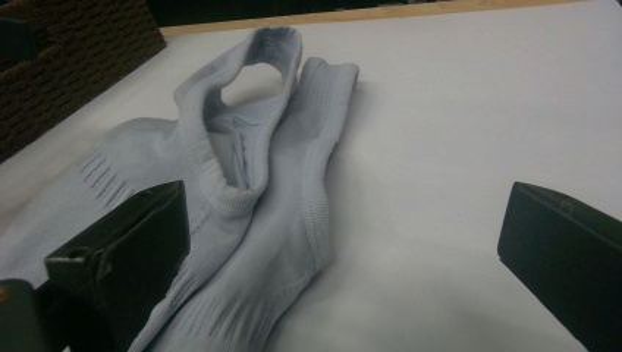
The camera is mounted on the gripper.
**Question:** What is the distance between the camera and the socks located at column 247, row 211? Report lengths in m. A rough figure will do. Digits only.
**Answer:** 0.17

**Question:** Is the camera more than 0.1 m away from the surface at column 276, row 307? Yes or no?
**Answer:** Yes.

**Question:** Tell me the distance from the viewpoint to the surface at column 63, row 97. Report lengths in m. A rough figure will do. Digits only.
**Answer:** 0.38

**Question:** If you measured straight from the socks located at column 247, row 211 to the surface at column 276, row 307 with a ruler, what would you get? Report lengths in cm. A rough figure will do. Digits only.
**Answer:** 5

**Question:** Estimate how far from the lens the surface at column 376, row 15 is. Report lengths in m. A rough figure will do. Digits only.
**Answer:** 0.46

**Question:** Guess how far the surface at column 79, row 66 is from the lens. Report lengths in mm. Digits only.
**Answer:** 395

